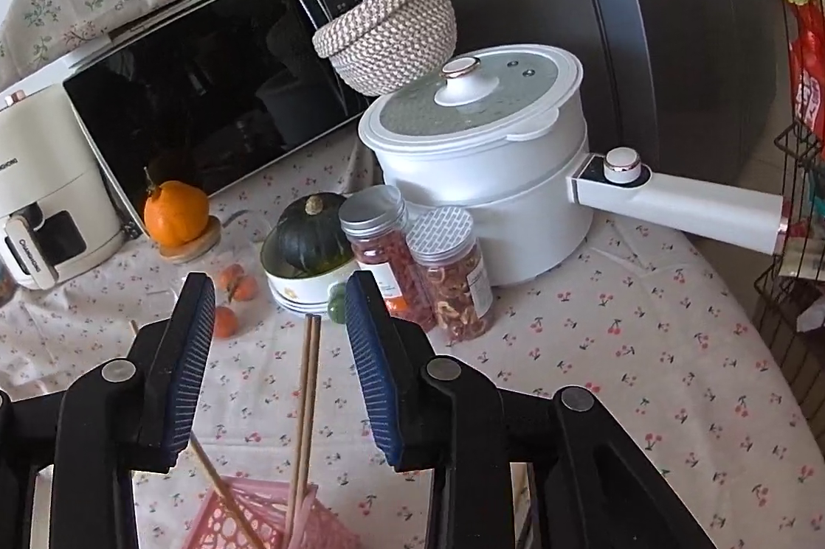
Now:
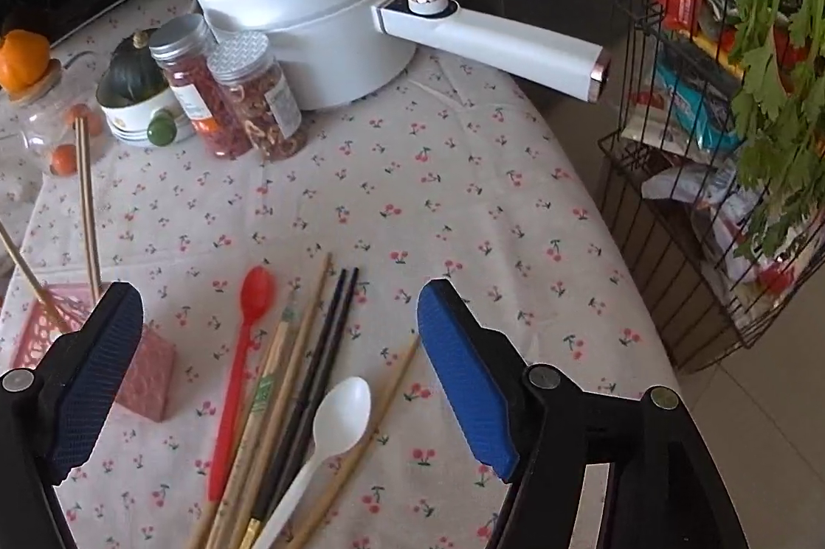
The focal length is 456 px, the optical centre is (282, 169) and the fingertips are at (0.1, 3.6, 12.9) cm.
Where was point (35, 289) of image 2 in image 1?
[213, 480]
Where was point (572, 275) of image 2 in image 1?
[758, 427]
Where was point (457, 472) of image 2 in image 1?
out of view
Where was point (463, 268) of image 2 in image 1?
[663, 440]
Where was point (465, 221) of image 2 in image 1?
[661, 391]
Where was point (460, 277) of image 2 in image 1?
[660, 449]
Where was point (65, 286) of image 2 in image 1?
[247, 481]
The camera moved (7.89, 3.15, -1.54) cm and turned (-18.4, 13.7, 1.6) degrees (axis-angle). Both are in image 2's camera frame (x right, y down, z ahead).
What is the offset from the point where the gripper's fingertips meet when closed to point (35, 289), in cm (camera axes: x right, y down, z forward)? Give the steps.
Same point in image 1: (213, 480)
Lens distortion: too large to triangulate
Depth ≈ 28.8 cm
Right of the camera ≈ -18.0 cm
Down from the camera ≈ 8.7 cm
From the fingertips = (right, down, depth) − fingertips = (-18.0, 8.7, 28.8) − (0.1, 3.6, 12.9) = (-18.1, 5.1, 15.9) cm
Between the fingers? no
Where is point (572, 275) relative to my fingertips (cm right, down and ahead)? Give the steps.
Same point in image 1: (758, 427)
Lens distortion: too large to triangulate
Depth ≈ 26.9 cm
Right of the camera ≈ 20.5 cm
Down from the camera ≈ 7.5 cm
From the fingertips = (right, down, depth) − fingertips = (20.5, 7.5, 26.9) − (0.1, 3.6, 12.9) = (20.4, 3.9, 14.0) cm
Between the fingers? no
